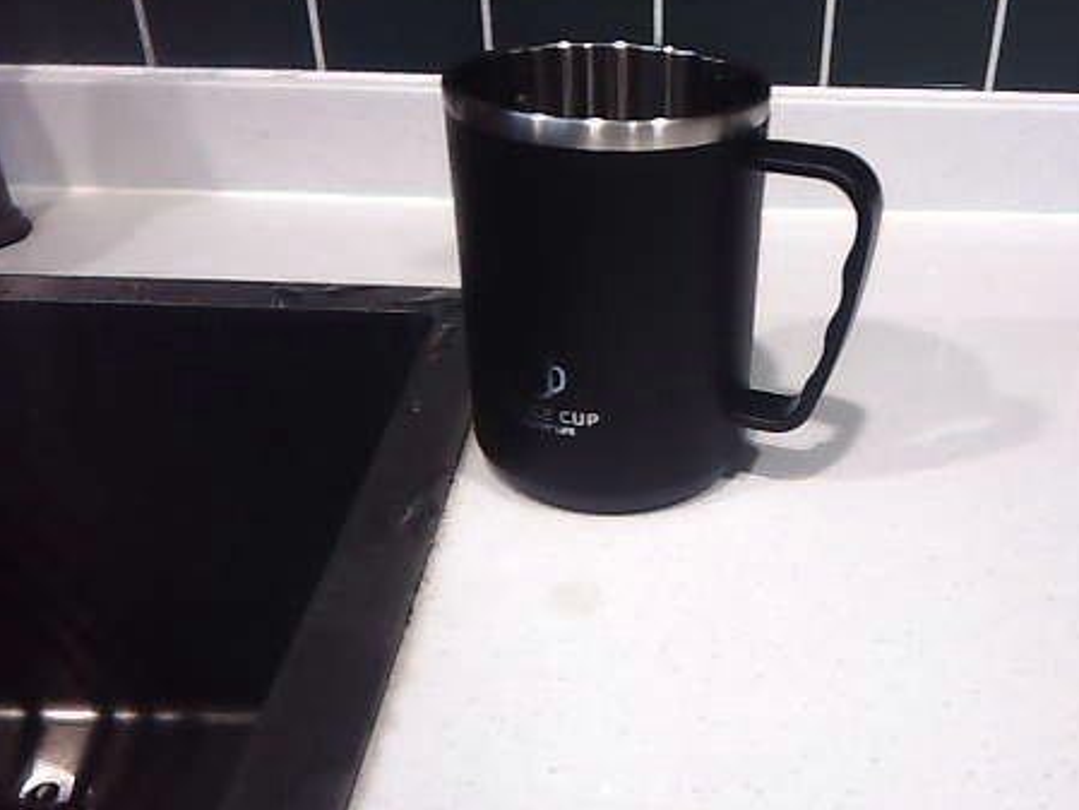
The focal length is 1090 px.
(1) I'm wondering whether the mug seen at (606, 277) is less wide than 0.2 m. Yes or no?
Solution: yes
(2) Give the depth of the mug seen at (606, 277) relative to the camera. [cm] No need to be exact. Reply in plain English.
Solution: The mug seen at (606, 277) appears at a camera distance of 27 cm.
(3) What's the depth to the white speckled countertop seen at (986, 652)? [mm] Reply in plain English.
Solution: The estimated depth of the white speckled countertop seen at (986, 652) from the camera is 268 mm.
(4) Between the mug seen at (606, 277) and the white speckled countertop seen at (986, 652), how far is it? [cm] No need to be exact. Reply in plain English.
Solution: The estimated distance from the mug seen at (606, 277) to the white speckled countertop seen at (986, 652) is 13 cm.
